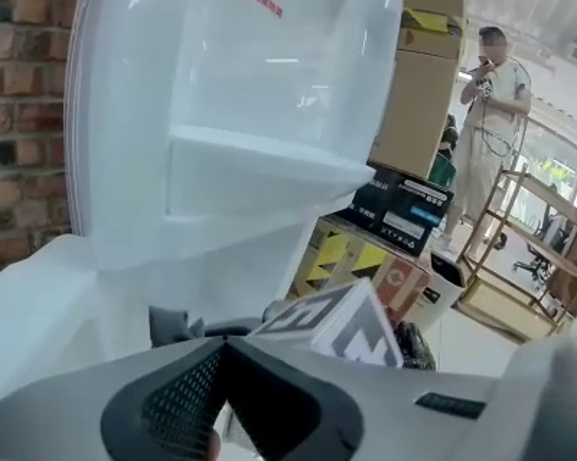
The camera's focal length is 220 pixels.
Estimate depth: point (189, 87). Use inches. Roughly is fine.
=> about 3 inches
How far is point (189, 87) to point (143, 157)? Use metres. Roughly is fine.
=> about 0.05 metres
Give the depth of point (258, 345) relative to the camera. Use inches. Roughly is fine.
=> about 4 inches
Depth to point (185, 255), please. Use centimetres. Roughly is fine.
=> about 9 centimetres
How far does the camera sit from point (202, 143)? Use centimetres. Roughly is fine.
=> about 7 centimetres
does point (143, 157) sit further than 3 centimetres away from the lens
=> yep
